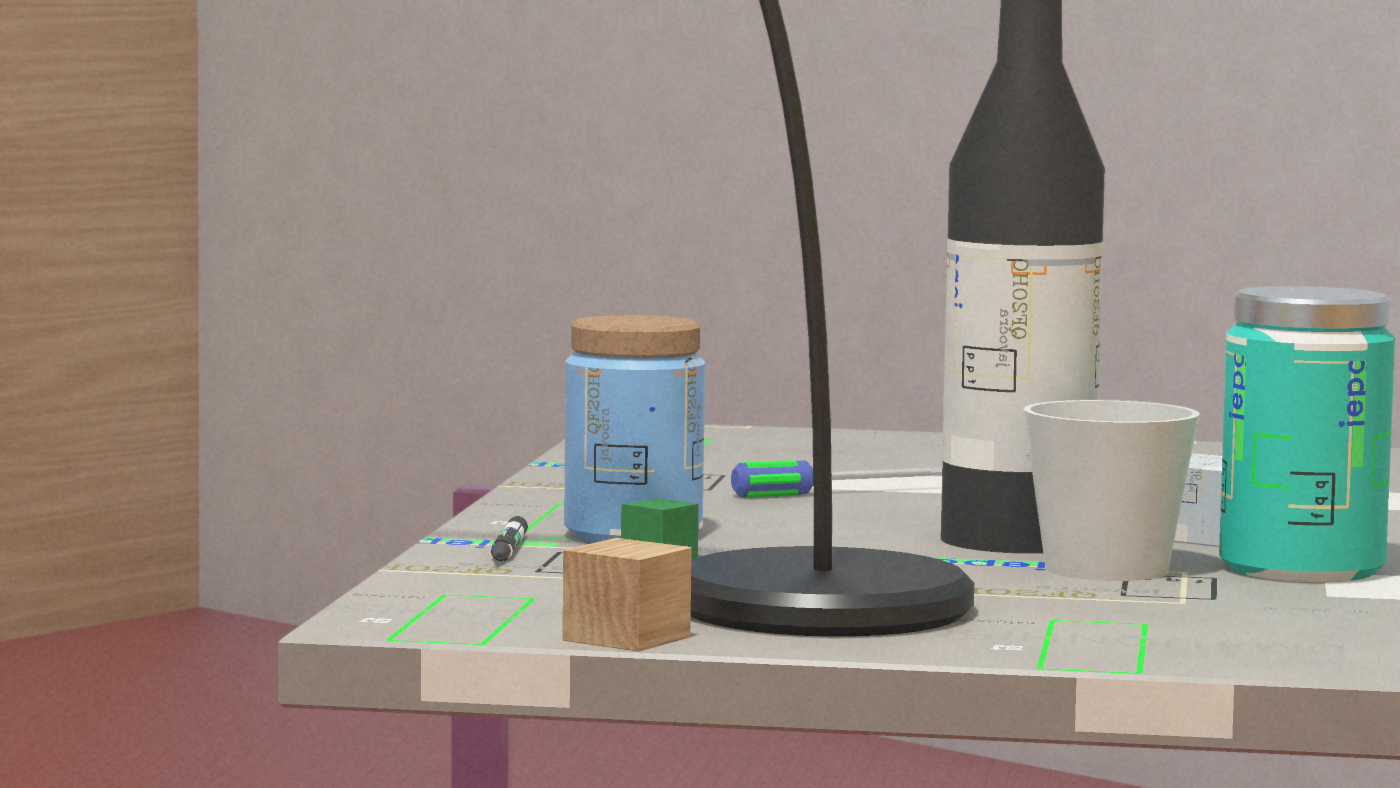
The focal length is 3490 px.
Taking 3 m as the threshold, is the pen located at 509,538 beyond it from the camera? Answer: Nope
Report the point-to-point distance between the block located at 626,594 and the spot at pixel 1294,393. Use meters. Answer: About 0.36 m
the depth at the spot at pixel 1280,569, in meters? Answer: About 1.62 m
